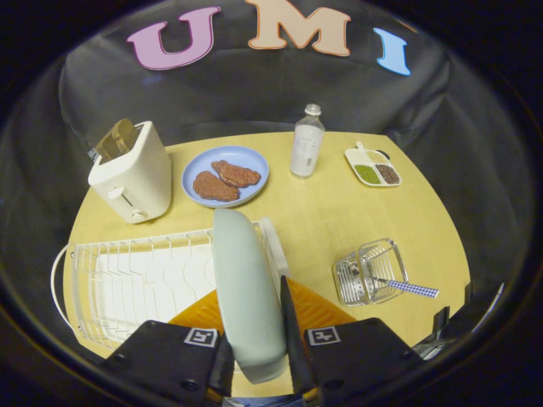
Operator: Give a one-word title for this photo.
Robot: Kitchenware
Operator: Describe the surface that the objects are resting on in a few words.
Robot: A light yellow wooden-looking tabletop
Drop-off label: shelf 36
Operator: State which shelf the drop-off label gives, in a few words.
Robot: Shelf 36
Operator: Give me the depth of the white dish rack at pixel (124, 282). (Unit: centimetres) Roughly is fine. Say it as you would aloud.
Robot: Twenty-four centimetres
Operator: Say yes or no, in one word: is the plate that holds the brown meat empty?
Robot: No
Operator: Length of the straight line joining the point at (302, 213) and the white dish rack at pixel (124, 282)? (Unit: centimetres) Roughly is fine. Say it as you would aloud.
Robot: Forty-one centimetres
Operator: Can you tell if the point at (376, 208) is more than 30 centimetres away from the camera? Reply YES or NO.
Robot: YES
